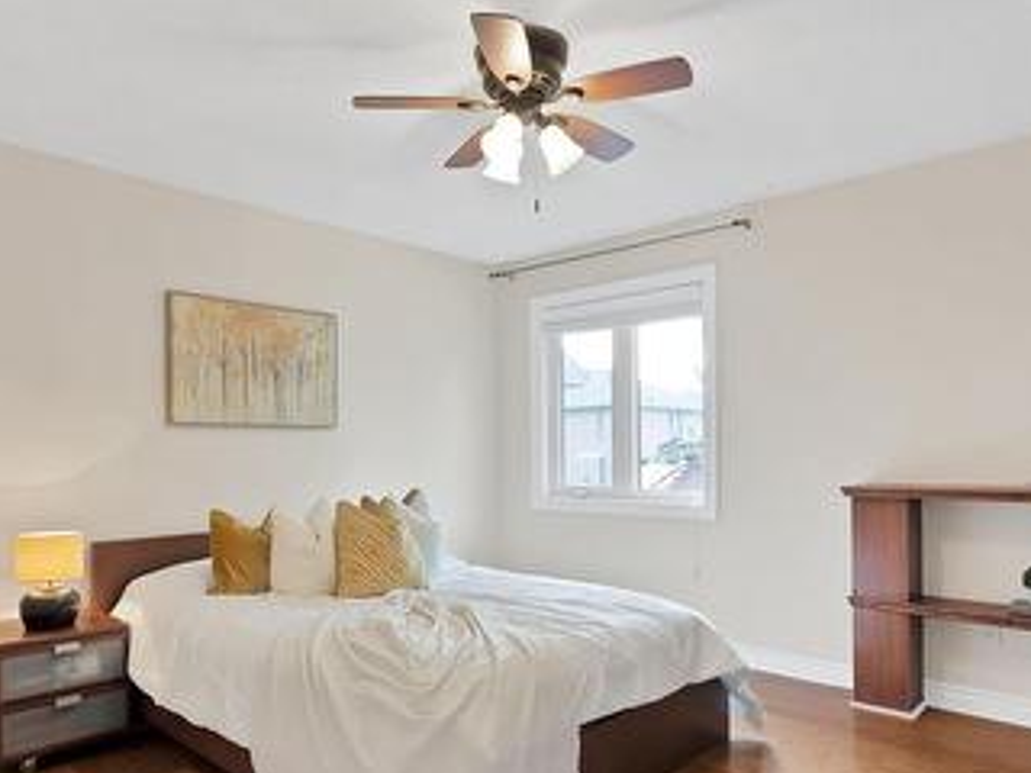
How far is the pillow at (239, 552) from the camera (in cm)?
320.1
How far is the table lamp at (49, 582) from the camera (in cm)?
294.7
